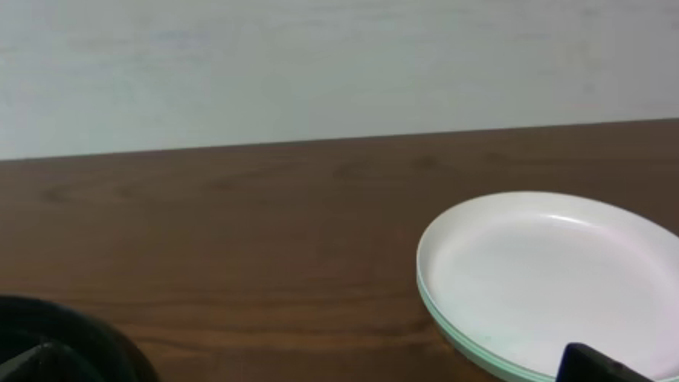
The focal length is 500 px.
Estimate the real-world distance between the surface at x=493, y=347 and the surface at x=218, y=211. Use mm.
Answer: Straight line: 287 mm.
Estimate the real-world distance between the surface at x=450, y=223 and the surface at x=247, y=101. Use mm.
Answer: Straight line: 304 mm.
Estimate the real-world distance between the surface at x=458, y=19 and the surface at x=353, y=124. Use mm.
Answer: Straight line: 162 mm.
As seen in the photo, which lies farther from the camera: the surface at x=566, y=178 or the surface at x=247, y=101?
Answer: It's the surface at x=247, y=101.
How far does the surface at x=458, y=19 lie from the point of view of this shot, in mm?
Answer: Around 543 mm.
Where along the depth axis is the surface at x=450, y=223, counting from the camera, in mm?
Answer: Approximately 395 mm.
